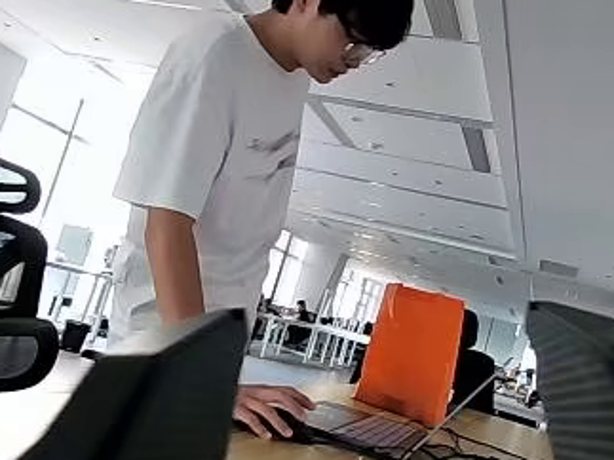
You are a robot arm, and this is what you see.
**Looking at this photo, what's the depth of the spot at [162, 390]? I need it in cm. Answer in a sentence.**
The distance between the lens and the spot at [162, 390] is 7.2 cm.

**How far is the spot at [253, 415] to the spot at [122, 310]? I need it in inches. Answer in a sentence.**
In the real scene, the spot at [253, 415] and the spot at [122, 310] are separated by 12.4 in, point to point.

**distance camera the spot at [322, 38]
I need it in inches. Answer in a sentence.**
Looking through the camera, the spot at [322, 38] is about 37.9 in away.

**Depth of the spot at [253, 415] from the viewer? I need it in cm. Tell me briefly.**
The depth of the spot at [253, 415] is 81.7 cm.

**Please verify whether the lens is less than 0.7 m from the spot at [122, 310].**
No.

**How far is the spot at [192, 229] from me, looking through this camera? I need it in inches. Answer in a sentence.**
In this image, the depth of the spot at [192, 229] is roughly 37.3 in.

